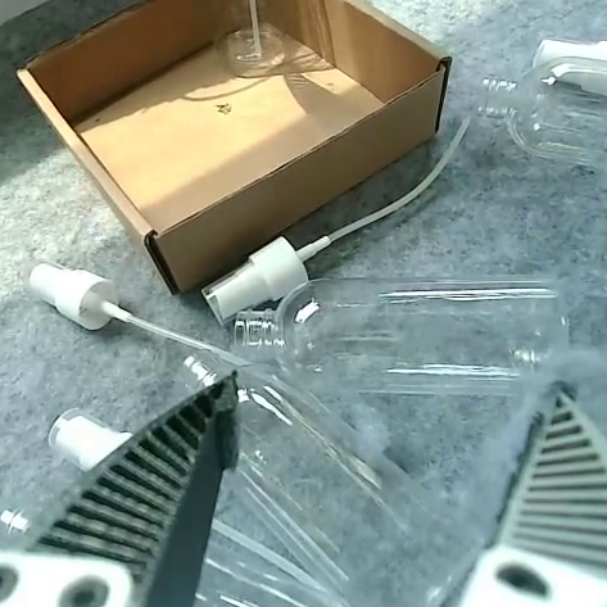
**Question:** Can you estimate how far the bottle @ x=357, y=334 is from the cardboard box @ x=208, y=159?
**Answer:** 12.7 cm

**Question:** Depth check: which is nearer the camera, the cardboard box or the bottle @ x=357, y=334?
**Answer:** The bottle

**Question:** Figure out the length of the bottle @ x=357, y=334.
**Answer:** 12.8 cm

